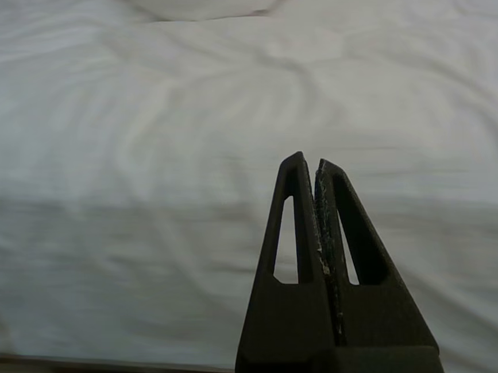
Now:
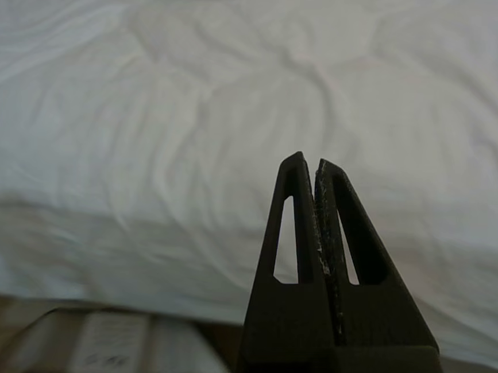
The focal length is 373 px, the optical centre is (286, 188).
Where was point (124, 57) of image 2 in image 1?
[94, 56]
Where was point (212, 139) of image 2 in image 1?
[184, 116]
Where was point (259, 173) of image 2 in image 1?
[236, 142]
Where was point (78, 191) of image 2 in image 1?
[23, 176]
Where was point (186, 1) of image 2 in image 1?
[161, 23]
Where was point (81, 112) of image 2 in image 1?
[39, 98]
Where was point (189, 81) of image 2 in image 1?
[161, 73]
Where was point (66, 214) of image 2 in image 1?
[4, 208]
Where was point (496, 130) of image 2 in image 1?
[476, 100]
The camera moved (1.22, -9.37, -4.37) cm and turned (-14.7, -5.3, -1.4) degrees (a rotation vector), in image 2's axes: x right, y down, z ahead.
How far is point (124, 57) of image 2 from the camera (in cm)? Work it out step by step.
In image 1: (94, 56)
Lens distortion: small
Without the rotation = (94, 56) rotated by (14.7, 5.3, 1.4) degrees = (118, -61)
Parallax in y = -61 - 57 = -118 px
Pixels from centre = -61 - 188 = -249 px
Depth = (focal length × move down - pixels from centre × move ahead) / parallax = (373 × (-9.37) - (-249) × (-4.37)) / (-118) = (-3495.01 - 1088.13) / (-118) = -4583.14 / (-118) = 38.8 cm
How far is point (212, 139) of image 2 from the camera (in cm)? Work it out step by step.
In image 1: (184, 116)
Lens distortion: small
Without the rotation = (184, 116) rotated by (14.7, 5.3, 1.4) degrees = (216, 10)
Parallax in y = 10 - 139 = -129 px
Pixels from centre = 10 - 188 = -178 px
Depth = (focal length × move down - pixels from centre × move ahead) / parallax = (373 × (-9.37) - (-178) × (-4.37)) / (-129) = (-3495.01 - 777.86) / (-129) = -4272.87 / (-129) = 33.1 cm
